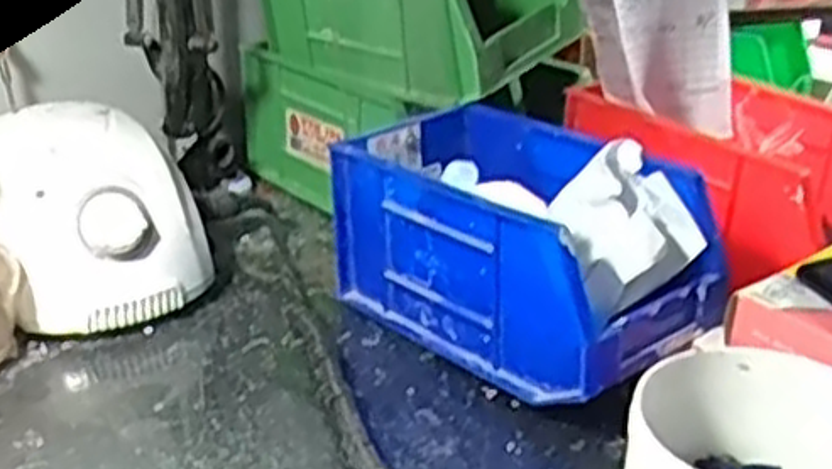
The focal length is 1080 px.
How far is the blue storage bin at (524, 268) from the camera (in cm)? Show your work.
Edge pixels: (330, 188), (724, 306)
Real size ≈ 20.0 cm
Size in the image = √((724 − 330)² + (306 − 188)²) = 411 px
Depth = focal length × real size / size in the image = 1080 × 20.0 / 411 = 52.6 cm
